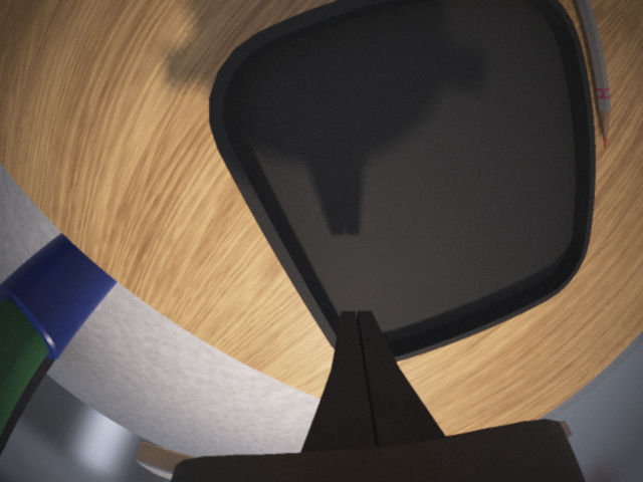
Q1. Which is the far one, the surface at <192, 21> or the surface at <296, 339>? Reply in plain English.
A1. The surface at <296, 339>.

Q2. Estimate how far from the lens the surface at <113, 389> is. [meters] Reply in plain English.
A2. 1.670 metres or so.

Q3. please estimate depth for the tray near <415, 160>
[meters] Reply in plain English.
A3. About 0.090 metres.

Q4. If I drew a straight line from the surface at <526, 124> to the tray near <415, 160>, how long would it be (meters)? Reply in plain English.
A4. That's roughly 0.052 metres.

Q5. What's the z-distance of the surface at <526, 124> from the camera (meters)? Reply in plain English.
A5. Roughly 0.080 metres from the viewpoint.

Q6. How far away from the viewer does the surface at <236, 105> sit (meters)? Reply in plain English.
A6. Close to 0.082 metres.

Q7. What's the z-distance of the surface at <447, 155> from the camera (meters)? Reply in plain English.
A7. It's roughly 0.089 metres from the lens.

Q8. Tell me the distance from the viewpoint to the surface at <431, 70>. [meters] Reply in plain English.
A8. Looks like 0.074 metres.

